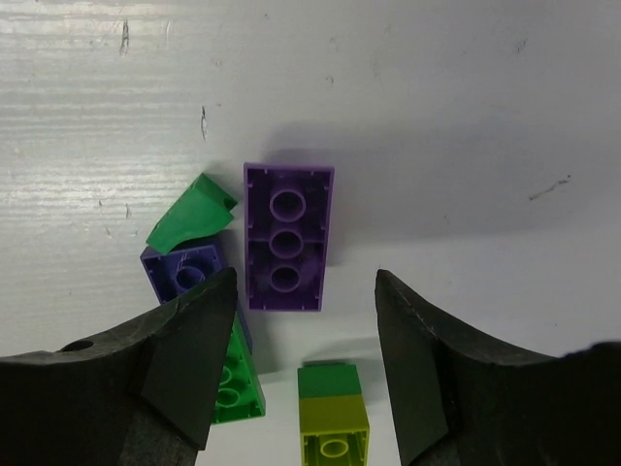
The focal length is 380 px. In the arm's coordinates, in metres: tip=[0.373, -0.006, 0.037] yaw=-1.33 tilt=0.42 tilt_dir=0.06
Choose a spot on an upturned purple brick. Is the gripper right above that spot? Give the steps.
Upturned purple brick: pixel (287, 236)
Spot straight below the gripper: (304, 272)
Error right in the image ≈ -0.006 m
Error up in the image ≈ 0.015 m
Image right, in the arm's axes = (cos(yaw), sin(yaw)) = (cos(-1.33), sin(-1.33)) = (0.238, -0.971)
Image up, in the arm's axes = (-sin(yaw), cos(yaw)) = (0.971, 0.238)
Move = error right · image right + error up · image up = -0.006 · (0.238, -0.971) + 0.015 · (0.971, 0.238) = (0.013, 0.009) m
New position = tip + move = (0.373, -0.006) + (0.013, 0.009) = (0.386, 0.003) m
Length of the move = √(0.013² + 0.009²) = 0.016 m
Lined up (within 0.02 m)? 0.016 < 0.02, so yes
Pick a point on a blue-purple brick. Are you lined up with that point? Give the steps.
Blue-purple brick: pixel (182, 272)
Spot straight below the gripper: (304, 272)
Error right in the image ≈ -0.052 m
Error up in the image ≈ -0.005 m
Image right, in the arm's axes = (cos(yaw), sin(yaw)) = (cos(-1.33), sin(-1.33)) = (0.238, -0.971)
Image up, in the arm's axes = (-sin(yaw), cos(yaw)) = (0.971, 0.238)
Move = error right · image right + error up · image up = -0.052 · (0.238, -0.971) + (-0.005) · (0.971, 0.238) = (-0.017, 0.049) m
New position = tip + move = (0.373, -0.006) + (-0.017, 0.049) = (0.356, 0.043) m
Length of the move = √((-0.017)² + 0.049²) = 0.052 m
Lined up (within 0.02 m)? 0.052 ≥ 0.02, so no
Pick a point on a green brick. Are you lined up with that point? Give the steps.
Green brick: pixel (233, 383)
Spot straight below the gripper: (304, 272)
Error right in the image ≈ -0.035 m
Error up in the image ≈ -0.062 m
Image right, in the arm's axes = (cos(yaw), sin(yaw)) = (cos(-1.33), sin(-1.33)) = (0.238, -0.971)
Image up, in the arm's axes = (-sin(yaw), cos(yaw)) = (0.971, 0.238)
Move = error right · image right + error up · image up = -0.035 · (0.238, -0.971) + (-0.062) · (0.971, 0.238) = (-0.069, 0.019) m
New position = tip + move = (0.373, -0.006) + (-0.069, 0.019) = (0.304, 0.013) m
Length of the move = √((-0.069)² + 0.019²) = 0.072 m
Lined up (within 0.02 m)? 0.072 ≥ 0.02, so no
